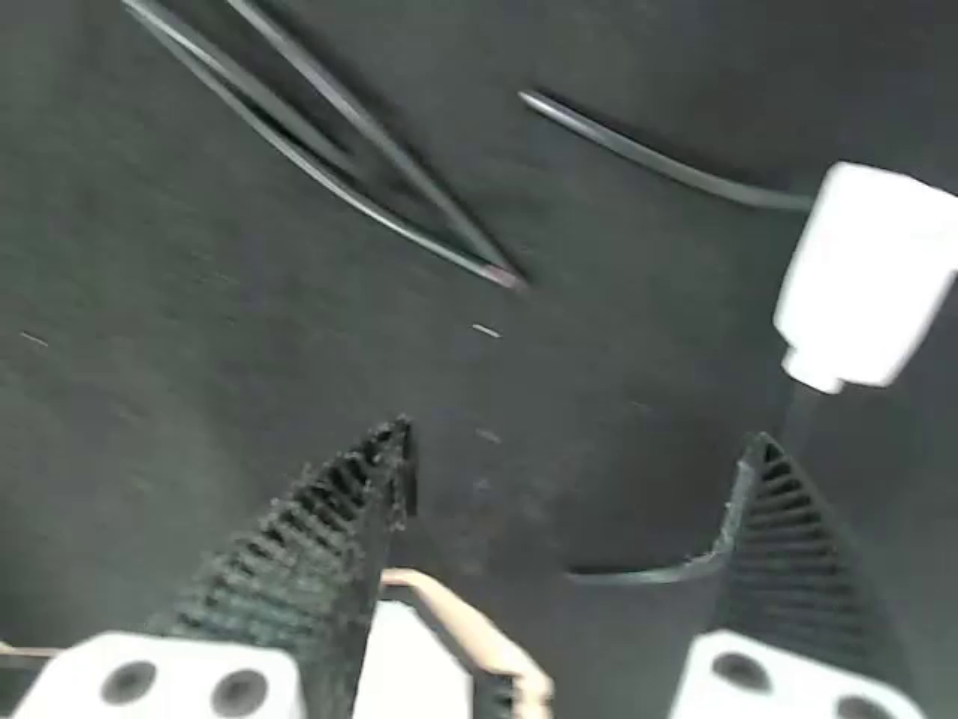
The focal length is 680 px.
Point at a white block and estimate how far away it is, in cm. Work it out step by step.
Position in the image: (870, 270)
Opposite edges: (824, 391), (910, 177)
Size in pixels = √((910 - 824)² + (391 - 177)²) = 231 px
Real size ≈ 6.5 cm
Distance from the camera = focal length · real size / size in pixels = 680 · 6.5 / 231 = 19.1 cm
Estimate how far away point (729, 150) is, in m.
0.18
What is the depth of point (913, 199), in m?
0.18
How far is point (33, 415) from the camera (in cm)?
23.5
